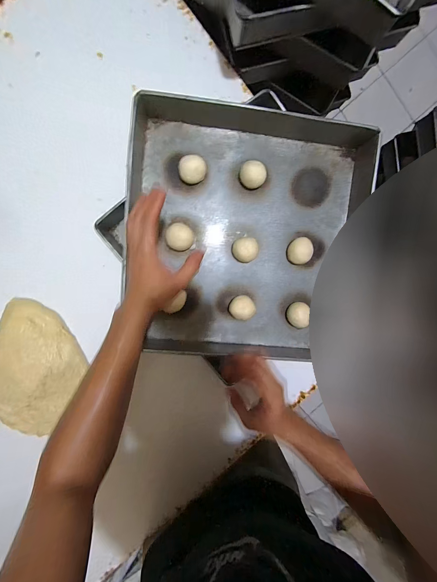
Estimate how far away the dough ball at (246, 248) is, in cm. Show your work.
Edge pixels: (231, 250), (259, 250)
Real size ≈ 5.2 cm
Size in the image = 259 − 231 = 28 px
Focal length ≈ 250 px
Depth = focal length × real size ÷ size in the image = 250 × 5.2 ÷ 28 = 46.4 cm
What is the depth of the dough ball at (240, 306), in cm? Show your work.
Edge pixels: (228, 307), (256, 307)
Real size ≈ 5.3 cm
Size in the image = 256 − 228 = 28 px
Depth = focal length × real size ÷ size in the image = 250 × 5.3 ÷ 28 = 47.3 cm
